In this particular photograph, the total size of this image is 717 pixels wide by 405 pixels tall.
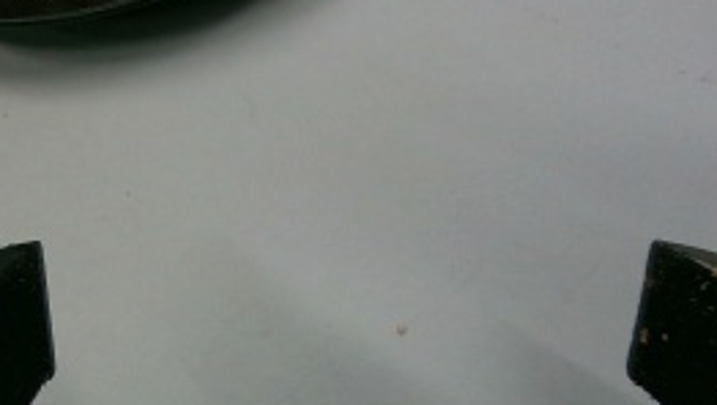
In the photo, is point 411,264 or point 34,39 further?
point 34,39

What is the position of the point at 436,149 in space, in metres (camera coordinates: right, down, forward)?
(0.020, -0.014, 0.157)

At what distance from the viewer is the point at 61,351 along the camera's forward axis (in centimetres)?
13.1

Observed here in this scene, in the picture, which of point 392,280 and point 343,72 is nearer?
point 392,280

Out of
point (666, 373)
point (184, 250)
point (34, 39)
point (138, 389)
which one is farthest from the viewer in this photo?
point (34, 39)

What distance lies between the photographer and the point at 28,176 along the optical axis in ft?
0.54

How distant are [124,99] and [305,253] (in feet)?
0.28

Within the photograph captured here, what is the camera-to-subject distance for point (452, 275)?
0.445 ft

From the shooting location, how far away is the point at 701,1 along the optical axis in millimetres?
181

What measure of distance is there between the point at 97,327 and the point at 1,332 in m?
0.07

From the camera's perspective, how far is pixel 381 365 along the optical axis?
12.4cm

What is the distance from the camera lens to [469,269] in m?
0.14

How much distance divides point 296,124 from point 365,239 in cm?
4.3

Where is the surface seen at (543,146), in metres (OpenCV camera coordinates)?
(0.045, -0.014, 0.155)

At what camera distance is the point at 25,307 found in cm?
7.8

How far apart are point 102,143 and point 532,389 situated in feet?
0.43

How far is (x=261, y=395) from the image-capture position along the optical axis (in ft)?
0.40

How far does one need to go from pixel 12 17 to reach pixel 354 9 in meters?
0.11

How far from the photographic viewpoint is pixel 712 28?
0.572ft

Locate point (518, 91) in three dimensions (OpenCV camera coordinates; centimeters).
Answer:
(4.2, -3.0, 16.7)

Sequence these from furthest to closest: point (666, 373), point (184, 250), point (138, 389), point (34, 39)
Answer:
point (34, 39)
point (184, 250)
point (138, 389)
point (666, 373)

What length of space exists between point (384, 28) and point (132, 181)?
90mm

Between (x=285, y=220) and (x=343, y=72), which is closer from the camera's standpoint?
(x=285, y=220)
